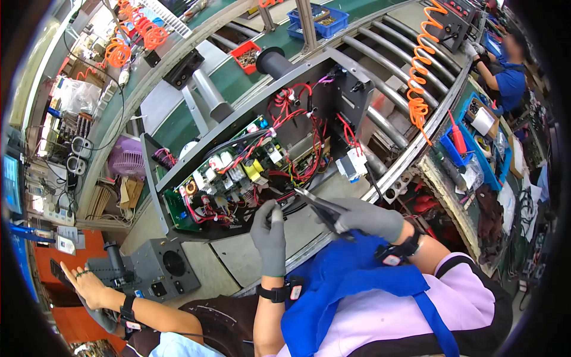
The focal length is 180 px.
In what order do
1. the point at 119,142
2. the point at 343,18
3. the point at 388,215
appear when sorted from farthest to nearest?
the point at 343,18 > the point at 119,142 > the point at 388,215

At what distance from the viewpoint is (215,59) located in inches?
34.54

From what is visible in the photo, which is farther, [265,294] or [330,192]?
[330,192]

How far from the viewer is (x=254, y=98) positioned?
0.770 ft

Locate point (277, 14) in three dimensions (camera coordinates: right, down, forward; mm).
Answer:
(-29, -945, 808)

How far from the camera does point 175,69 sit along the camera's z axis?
2.458ft

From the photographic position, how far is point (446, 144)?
48.0 centimetres

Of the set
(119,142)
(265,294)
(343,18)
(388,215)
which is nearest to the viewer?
(388,215)

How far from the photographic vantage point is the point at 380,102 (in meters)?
0.77

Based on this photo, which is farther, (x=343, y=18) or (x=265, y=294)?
(x=343, y=18)

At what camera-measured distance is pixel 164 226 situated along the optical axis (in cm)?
22.8

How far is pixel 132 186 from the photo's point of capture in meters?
0.73

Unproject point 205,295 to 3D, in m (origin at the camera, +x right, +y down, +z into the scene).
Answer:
(-0.332, 0.535, 0.608)

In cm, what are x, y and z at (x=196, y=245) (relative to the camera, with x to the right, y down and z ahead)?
(-36.1, 31.3, 66.1)

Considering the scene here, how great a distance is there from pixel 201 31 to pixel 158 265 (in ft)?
2.65

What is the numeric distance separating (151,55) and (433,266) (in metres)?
0.82

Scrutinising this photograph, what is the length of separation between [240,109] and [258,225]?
22.8 cm

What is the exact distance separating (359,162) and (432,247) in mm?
277

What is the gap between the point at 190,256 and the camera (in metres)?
0.66

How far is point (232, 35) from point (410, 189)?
5.467 ft

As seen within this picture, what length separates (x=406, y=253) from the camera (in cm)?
26.3

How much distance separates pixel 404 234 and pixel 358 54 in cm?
146.8
